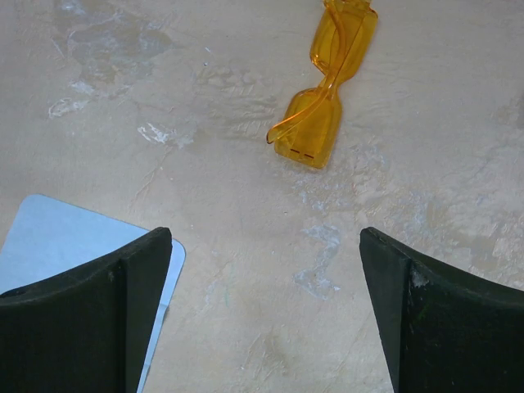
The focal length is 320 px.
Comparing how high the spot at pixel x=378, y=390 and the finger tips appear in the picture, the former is lower.
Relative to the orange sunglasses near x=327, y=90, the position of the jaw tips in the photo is lower.
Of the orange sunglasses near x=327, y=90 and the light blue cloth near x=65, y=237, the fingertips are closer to the orange sunglasses.
